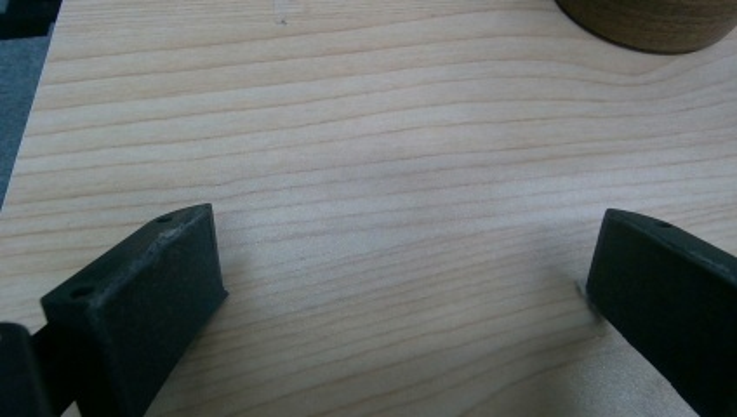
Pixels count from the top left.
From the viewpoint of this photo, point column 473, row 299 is 9.6 cm away.
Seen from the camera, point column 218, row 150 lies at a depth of 11.4 cm.
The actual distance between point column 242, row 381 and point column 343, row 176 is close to 5.9 cm.
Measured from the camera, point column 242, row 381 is 8.7 cm away.
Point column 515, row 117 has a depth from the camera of 12.0 cm.
